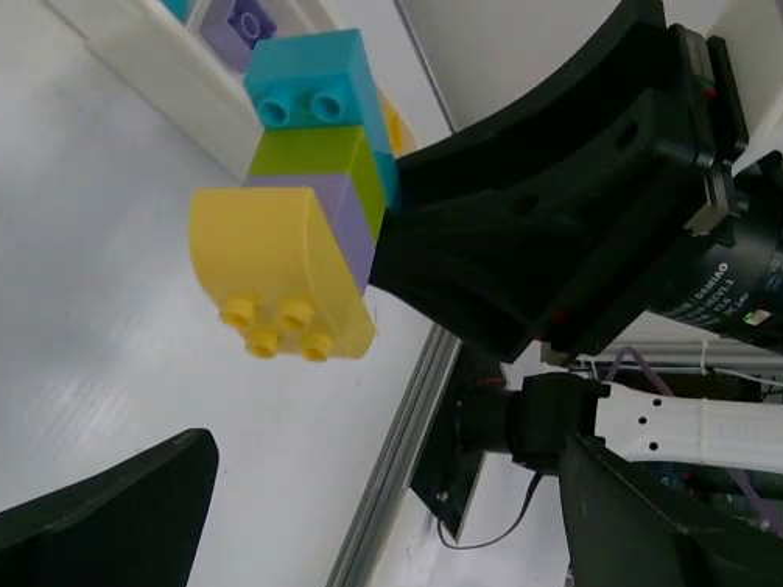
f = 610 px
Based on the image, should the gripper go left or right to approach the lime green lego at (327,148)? left
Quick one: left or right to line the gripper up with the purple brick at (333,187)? left
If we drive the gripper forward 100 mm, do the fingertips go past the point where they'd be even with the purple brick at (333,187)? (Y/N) Y
